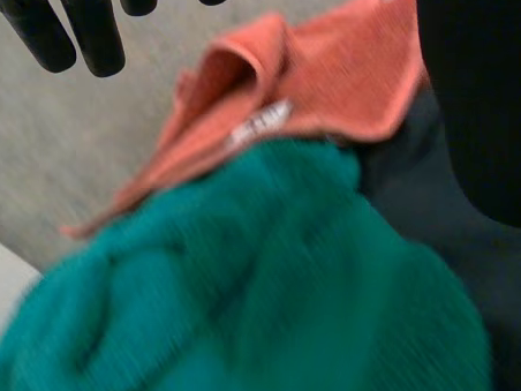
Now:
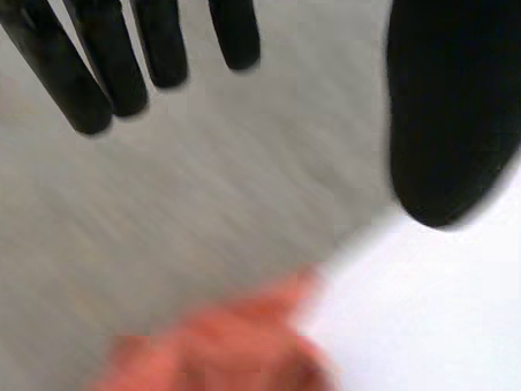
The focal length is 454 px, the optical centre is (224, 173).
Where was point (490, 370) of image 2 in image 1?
out of view
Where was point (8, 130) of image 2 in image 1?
out of view
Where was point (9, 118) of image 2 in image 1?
out of view
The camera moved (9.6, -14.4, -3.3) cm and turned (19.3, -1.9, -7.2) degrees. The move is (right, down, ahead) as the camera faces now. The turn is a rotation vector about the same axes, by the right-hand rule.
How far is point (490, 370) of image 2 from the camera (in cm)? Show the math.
Match in image 1: out of view, so can't triangulate
Depth by eye ≈ 29.8 cm
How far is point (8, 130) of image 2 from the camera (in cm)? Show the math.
Match in image 1: out of view, so can't triangulate
Depth by eye ≈ 52.5 cm
